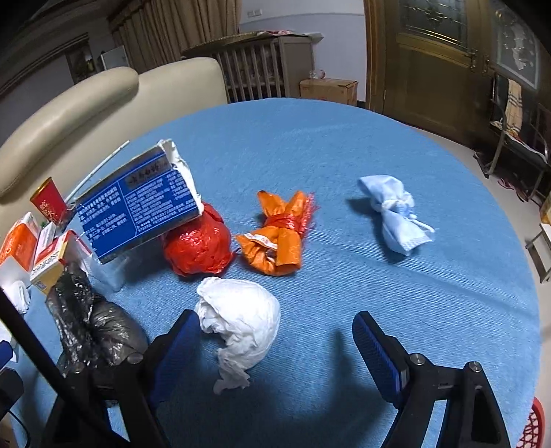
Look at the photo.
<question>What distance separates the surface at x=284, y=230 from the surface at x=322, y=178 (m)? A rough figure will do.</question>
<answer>approx. 0.11 meters</answer>
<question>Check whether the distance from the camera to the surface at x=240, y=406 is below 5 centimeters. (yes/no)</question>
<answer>no</answer>
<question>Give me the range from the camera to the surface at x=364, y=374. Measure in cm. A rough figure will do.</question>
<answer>approx. 11 centimeters</answer>
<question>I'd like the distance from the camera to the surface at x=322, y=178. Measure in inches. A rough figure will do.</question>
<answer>approx. 10 inches</answer>
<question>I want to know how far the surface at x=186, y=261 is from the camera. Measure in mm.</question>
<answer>approx. 151 millimeters</answer>
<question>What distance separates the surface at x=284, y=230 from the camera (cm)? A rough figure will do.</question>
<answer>approx. 17 centimeters</answer>
